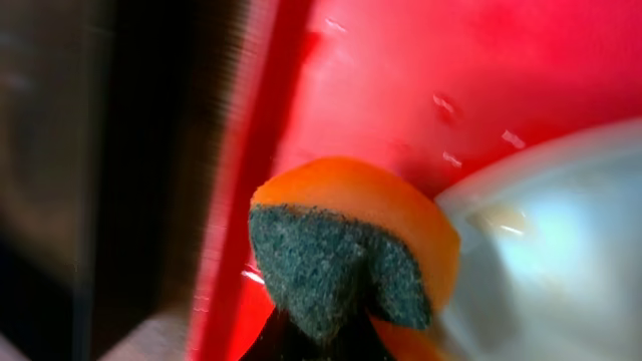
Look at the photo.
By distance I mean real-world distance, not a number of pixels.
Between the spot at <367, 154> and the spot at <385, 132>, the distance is 1 cm.
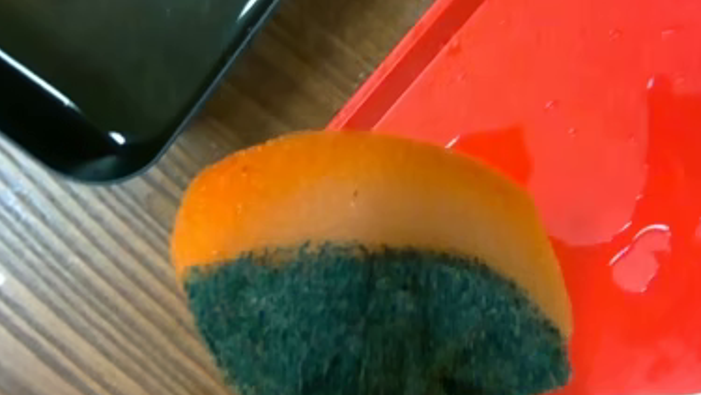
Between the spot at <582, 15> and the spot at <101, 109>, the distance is 17 cm.
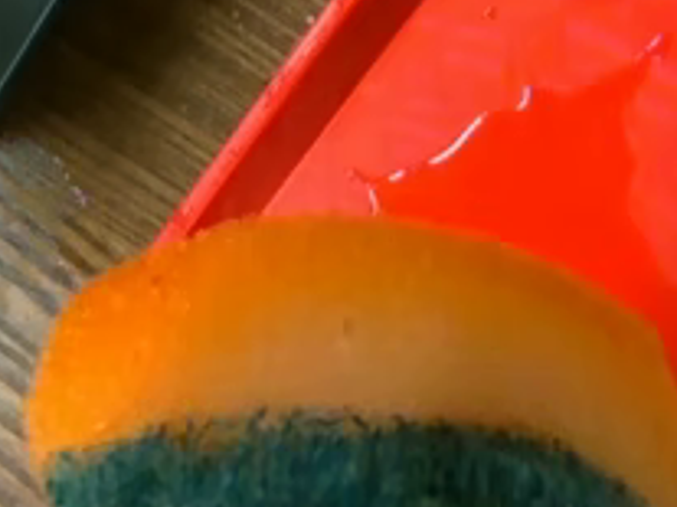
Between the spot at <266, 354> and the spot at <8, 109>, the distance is 16 cm.
